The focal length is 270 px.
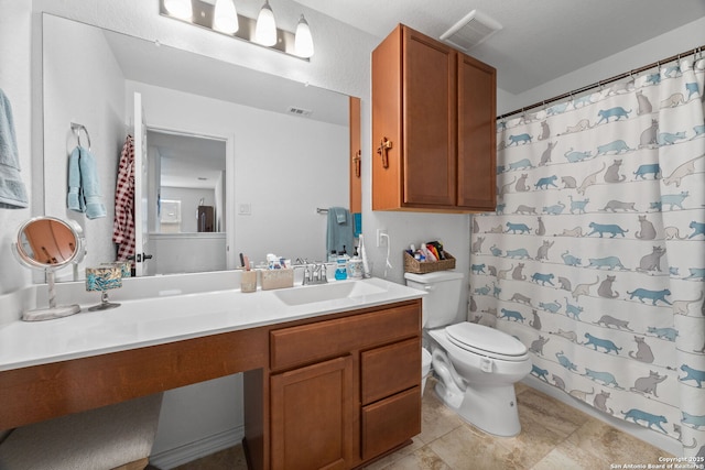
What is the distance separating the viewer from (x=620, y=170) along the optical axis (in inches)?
60.0

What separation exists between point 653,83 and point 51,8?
2.73m

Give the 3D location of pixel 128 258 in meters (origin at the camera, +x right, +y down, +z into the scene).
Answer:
(-0.98, 0.10, 1.18)

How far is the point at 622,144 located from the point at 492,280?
1152 millimetres

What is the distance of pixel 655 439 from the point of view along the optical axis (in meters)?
1.42

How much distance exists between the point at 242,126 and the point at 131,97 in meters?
0.45

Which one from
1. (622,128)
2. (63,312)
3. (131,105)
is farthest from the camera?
(622,128)

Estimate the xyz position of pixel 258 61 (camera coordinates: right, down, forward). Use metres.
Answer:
(-0.49, -0.90, 1.39)

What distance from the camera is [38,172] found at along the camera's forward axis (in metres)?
1.00

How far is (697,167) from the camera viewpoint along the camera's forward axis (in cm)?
123

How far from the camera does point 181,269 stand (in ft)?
4.16

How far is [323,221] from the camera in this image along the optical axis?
162cm

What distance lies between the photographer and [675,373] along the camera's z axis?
135 centimetres

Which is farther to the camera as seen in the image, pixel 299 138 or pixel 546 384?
pixel 546 384

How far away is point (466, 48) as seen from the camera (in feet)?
6.17

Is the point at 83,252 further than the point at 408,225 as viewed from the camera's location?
No

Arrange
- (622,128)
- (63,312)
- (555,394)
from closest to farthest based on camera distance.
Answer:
1. (63,312)
2. (622,128)
3. (555,394)

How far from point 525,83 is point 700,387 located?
225 cm

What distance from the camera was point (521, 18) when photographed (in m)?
1.58

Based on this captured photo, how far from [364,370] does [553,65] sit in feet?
8.24

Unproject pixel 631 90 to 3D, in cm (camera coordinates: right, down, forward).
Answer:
(153, -79, 148)

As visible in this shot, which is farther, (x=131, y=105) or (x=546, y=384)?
(x=546, y=384)

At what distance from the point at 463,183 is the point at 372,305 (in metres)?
1.05
